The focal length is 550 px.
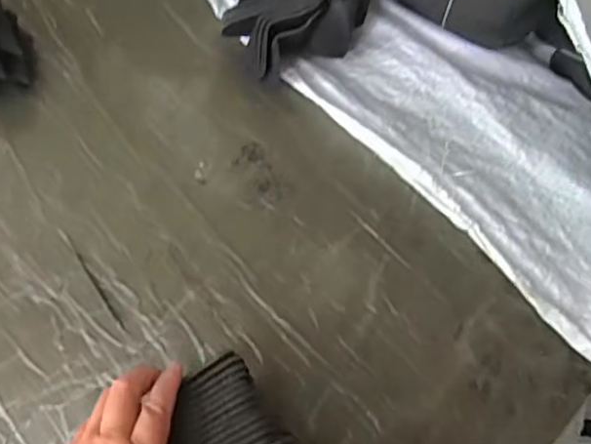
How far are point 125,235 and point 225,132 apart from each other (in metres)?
0.157

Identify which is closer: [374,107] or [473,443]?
[473,443]

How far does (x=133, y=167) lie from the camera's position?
56.5 cm

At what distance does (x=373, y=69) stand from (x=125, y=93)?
0.936 feet

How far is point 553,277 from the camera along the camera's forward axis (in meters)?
0.565

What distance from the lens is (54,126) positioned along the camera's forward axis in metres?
0.573

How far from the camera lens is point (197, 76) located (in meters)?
0.617

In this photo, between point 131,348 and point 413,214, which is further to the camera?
point 413,214

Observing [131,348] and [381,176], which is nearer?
[131,348]

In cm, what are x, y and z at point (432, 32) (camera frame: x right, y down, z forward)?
(15.7, -22.0, 64.0)

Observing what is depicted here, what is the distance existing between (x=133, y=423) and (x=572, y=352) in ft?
1.293

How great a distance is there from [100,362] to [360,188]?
30.6 centimetres

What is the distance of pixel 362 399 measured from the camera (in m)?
0.507

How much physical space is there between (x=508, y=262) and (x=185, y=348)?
320 mm

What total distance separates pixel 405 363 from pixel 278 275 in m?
0.139

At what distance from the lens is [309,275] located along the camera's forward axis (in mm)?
545

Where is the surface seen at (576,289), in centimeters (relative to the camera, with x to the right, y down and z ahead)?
(26.7, 6.2, 56.6)

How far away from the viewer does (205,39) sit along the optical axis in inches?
24.96

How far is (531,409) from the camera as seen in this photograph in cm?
52.3

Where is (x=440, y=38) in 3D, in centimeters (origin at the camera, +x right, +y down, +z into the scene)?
(16.6, -21.3, 64.0)

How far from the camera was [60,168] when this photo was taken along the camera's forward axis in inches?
21.98
